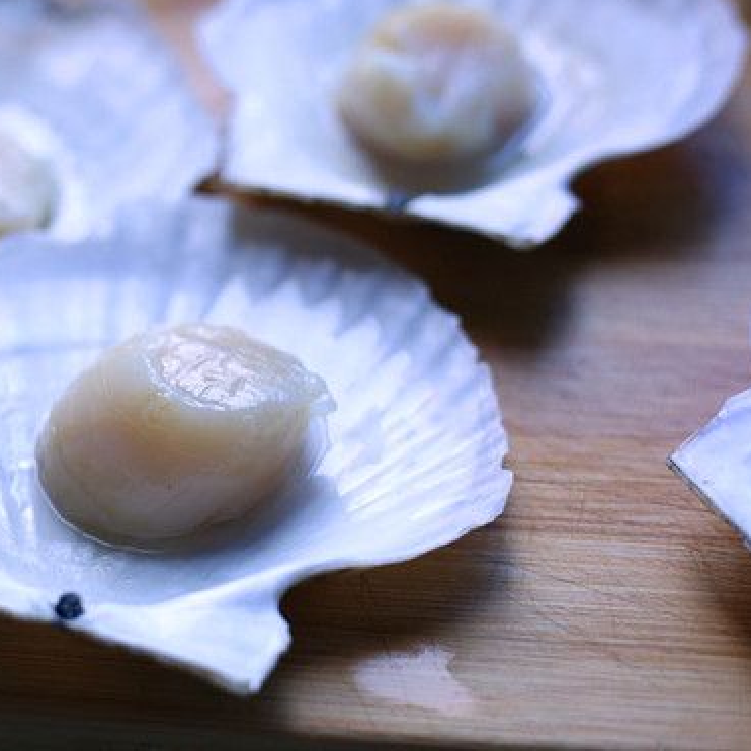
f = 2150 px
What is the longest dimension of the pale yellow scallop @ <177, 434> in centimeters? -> I make the pale yellow scallop @ <177, 434> about 4.0 cm.
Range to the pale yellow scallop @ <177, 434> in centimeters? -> 28.4 cm or so.
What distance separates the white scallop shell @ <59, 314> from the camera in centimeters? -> That's 31.3 cm.
